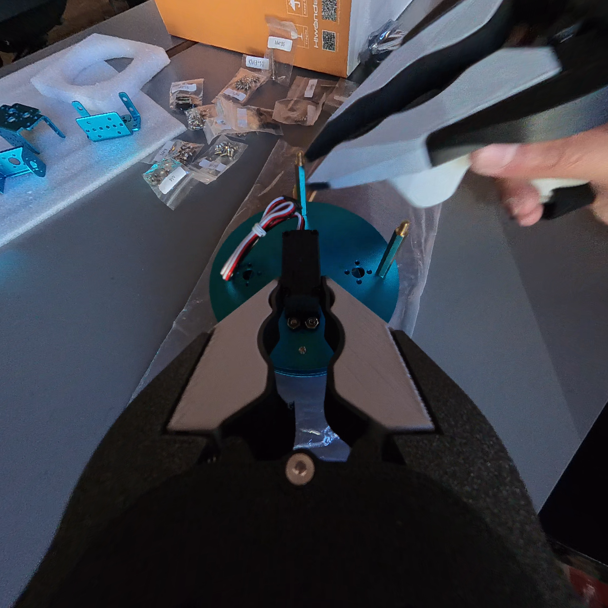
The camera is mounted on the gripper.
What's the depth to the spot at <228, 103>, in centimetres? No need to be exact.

About 27 centimeters

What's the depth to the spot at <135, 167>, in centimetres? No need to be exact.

About 27 centimeters

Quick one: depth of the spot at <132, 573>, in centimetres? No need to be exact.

About 4 centimeters

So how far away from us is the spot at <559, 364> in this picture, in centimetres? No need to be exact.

About 17 centimeters

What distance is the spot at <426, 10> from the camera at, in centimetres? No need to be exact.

About 35 centimeters

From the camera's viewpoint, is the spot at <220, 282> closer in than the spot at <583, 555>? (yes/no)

Yes

